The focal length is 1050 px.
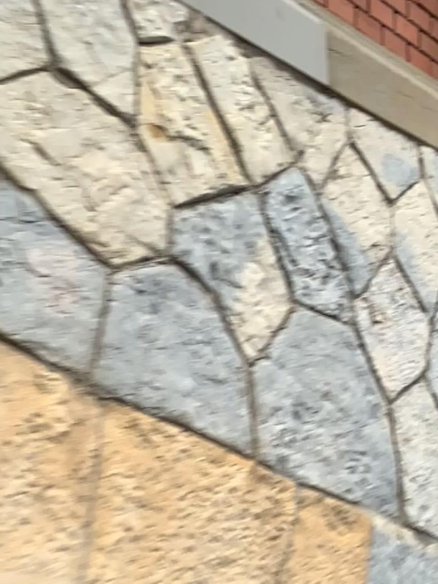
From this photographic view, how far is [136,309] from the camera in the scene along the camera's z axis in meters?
1.99

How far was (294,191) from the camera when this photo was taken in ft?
7.93

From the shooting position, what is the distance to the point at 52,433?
1779 mm

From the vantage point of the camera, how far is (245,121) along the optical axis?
233 cm

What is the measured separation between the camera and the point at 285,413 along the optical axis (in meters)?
2.23

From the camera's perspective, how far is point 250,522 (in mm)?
2080

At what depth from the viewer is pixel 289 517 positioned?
218 cm

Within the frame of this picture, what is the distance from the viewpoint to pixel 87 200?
194 centimetres

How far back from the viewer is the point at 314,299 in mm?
2402

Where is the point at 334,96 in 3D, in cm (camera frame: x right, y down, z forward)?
(28, -47, 262)
